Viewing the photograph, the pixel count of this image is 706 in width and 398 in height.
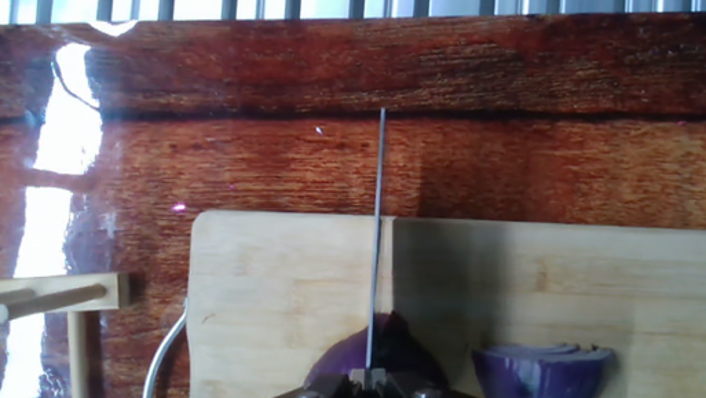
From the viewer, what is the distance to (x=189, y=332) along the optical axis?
367 millimetres

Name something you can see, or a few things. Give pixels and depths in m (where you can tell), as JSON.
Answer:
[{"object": "bamboo cutting board", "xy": [280, 291], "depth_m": 0.362}, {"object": "wooden rack", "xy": [30, 298]}]

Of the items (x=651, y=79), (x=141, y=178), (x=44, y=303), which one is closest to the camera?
(x=44, y=303)

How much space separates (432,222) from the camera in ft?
1.174

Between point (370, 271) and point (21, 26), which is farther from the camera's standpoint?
point (21, 26)

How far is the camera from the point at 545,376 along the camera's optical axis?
0.314 metres

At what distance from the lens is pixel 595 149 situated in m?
0.366

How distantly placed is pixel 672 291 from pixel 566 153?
0.319 feet

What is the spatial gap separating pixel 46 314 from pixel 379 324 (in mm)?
207

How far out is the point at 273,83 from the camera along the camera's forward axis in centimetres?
38.7

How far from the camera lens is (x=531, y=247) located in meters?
0.350

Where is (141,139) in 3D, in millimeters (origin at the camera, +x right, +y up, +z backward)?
(-131, 37, -393)

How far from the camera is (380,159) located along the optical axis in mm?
371

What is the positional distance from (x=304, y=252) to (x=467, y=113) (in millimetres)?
128

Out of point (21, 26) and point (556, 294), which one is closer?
point (556, 294)

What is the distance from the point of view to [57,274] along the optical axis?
0.393 m

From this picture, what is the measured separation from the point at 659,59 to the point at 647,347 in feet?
0.552

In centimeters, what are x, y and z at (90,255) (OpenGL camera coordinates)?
(-16.2, -3.5, -39.2)
